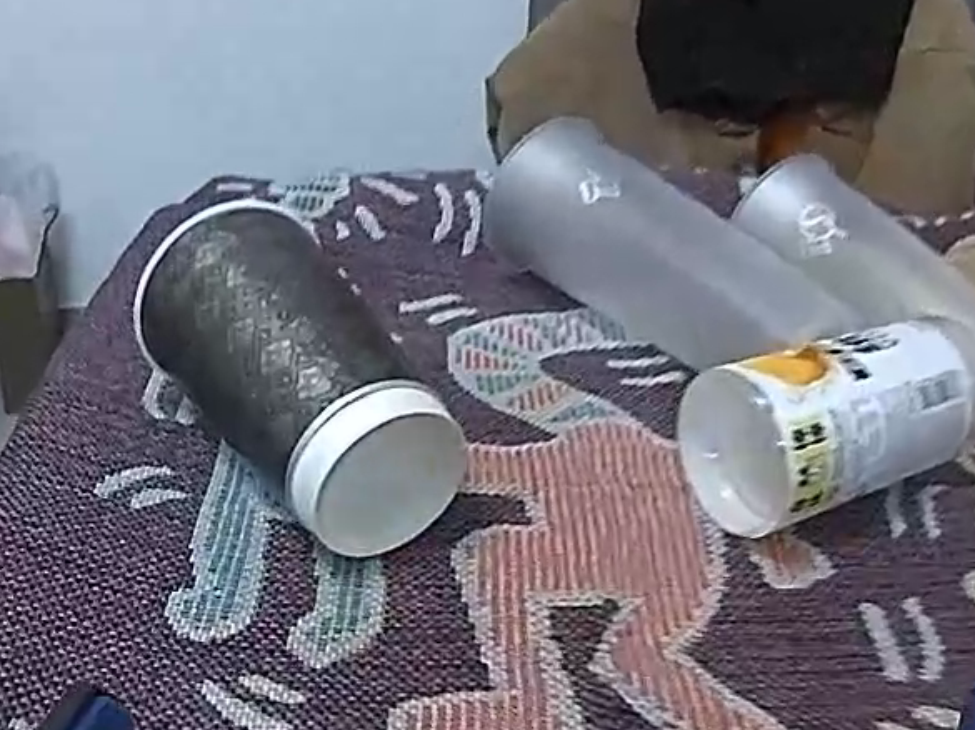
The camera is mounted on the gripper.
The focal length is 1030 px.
If you numbered the labelled cup at (585, 217) and the dark cup at (279, 352) from right to left, which would get number 1: the labelled cup at (585, 217) or the dark cup at (279, 352)?
(A) the dark cup
(B) the labelled cup
B
If you stood in front of the camera looking at it, would the dark cup at (279, 352) be on your right?
(A) no
(B) yes
B
In a y-up frame laid over the photo, is the y component of the offset vector from the dark cup at (279, 352) toward the labelled cup at (585, 217) negative or positive?
(A) negative
(B) positive
B
